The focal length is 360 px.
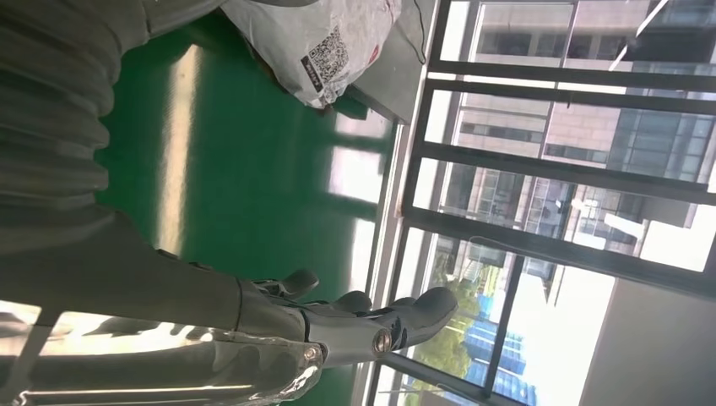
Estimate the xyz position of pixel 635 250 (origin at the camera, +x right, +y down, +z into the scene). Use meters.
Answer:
(1.845, 0.285, 2.382)

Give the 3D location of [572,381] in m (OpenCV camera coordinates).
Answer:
(1.579, 1.271, 2.628)

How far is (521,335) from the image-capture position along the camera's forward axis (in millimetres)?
2781

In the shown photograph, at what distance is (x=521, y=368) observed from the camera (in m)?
2.799

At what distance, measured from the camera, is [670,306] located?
2.278 m

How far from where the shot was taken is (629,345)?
2.396 metres

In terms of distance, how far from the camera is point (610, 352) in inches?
96.38

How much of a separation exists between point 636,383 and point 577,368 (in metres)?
0.339

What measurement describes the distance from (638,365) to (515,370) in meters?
0.797

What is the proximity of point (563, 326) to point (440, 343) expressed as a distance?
965 mm

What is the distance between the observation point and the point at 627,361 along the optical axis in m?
2.404

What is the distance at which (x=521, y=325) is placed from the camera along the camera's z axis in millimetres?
2776

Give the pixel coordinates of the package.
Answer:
(321, 35)

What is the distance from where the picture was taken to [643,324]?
7.722 feet
